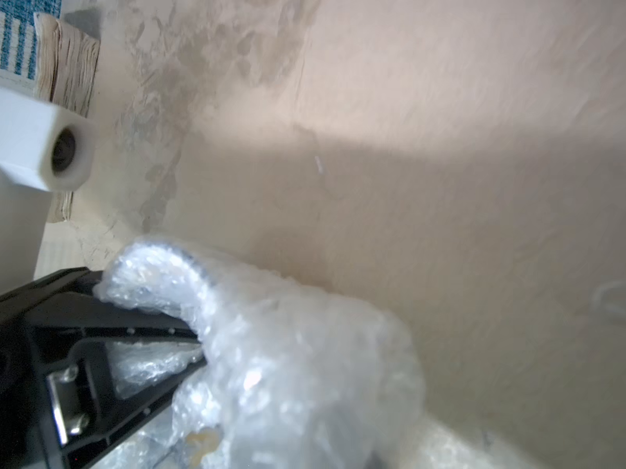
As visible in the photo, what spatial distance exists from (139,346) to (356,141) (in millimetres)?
123

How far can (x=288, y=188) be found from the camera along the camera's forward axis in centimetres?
14.1

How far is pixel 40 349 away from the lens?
0.09 m

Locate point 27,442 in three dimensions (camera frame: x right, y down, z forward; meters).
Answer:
(-0.101, 0.069, 0.091)

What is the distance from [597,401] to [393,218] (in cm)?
8.0

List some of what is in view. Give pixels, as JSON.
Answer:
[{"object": "bubble wrap", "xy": [283, 345]}]

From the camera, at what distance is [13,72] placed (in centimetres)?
38.1

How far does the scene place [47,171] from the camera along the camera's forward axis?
0.09 m

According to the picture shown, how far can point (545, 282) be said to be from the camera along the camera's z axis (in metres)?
0.09

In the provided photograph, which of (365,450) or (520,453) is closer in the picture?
(365,450)

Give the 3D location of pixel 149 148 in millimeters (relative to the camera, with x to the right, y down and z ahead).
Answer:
(-136, -67, 216)

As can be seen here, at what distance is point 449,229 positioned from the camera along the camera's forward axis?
0.10m

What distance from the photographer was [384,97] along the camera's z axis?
0.376ft

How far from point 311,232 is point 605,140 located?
106mm

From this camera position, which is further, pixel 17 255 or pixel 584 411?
pixel 17 255

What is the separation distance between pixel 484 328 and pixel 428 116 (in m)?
0.08

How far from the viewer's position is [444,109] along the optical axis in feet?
0.34

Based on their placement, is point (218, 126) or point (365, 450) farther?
point (218, 126)
